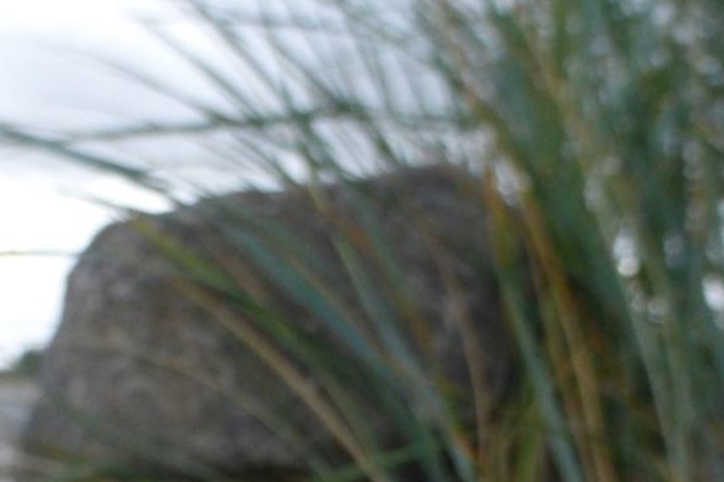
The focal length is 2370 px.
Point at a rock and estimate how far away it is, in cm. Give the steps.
Pixel: (211, 371)
Opposite edges: (43, 395), (488, 253)
Span in the image = √((488 - 43)² + (395 - 253)²) = 467 px
True span ≈ 65.0 cm
Depth = focal length · true span / span in the image = 2370 · 65.0 / 467 = 329.9 cm
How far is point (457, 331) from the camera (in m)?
3.277
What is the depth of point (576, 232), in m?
3.070
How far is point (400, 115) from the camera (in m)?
3.303
